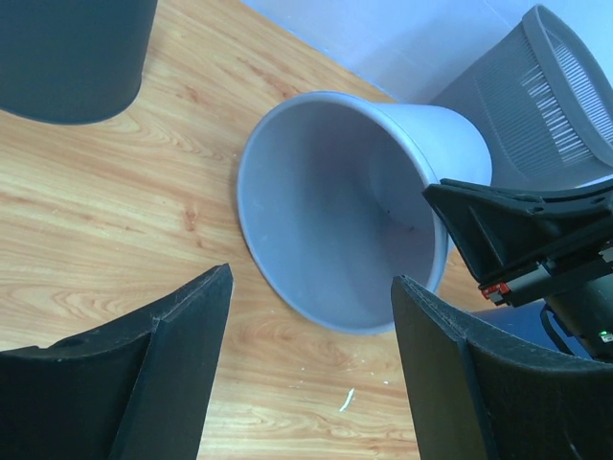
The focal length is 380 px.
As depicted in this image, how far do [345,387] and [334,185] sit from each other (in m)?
0.250

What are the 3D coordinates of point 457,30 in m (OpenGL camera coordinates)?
(0.254, 0.356, -0.649)

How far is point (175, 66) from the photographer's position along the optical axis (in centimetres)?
49.4

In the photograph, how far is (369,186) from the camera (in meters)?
0.458

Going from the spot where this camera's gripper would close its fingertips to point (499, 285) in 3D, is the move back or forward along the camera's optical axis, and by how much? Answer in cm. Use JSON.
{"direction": "forward", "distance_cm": 10.5}

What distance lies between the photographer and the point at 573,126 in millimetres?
436

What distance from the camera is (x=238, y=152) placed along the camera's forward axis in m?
0.502

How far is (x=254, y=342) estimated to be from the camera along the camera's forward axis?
1.372 feet

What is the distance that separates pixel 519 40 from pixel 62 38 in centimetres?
52.1

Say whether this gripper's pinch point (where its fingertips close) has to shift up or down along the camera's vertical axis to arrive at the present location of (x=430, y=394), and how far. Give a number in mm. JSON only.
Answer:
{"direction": "down", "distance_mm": 24}

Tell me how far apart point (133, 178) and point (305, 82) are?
35.4cm

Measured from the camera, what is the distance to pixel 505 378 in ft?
0.202

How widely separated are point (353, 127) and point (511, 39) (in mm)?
303

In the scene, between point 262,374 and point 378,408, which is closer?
point 262,374

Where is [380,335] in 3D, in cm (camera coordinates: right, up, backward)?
(9.6, -14.5, -52.8)

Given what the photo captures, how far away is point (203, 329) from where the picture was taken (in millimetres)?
115

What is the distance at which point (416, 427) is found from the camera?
11.2cm

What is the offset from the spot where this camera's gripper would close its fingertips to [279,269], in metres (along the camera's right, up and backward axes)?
(-0.039, -0.025, -0.296)

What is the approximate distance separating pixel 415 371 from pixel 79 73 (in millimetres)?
386

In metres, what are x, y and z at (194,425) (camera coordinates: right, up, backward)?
(-0.035, -0.057, -0.109)

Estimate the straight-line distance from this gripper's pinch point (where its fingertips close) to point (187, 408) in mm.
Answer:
65

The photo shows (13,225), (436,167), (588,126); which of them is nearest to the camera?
(436,167)

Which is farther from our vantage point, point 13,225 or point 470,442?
point 13,225

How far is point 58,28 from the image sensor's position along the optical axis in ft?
0.970

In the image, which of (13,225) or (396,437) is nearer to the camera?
(13,225)

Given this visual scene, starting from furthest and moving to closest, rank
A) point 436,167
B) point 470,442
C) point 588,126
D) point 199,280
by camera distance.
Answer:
point 588,126 → point 436,167 → point 199,280 → point 470,442

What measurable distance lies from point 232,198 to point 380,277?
0.206 metres
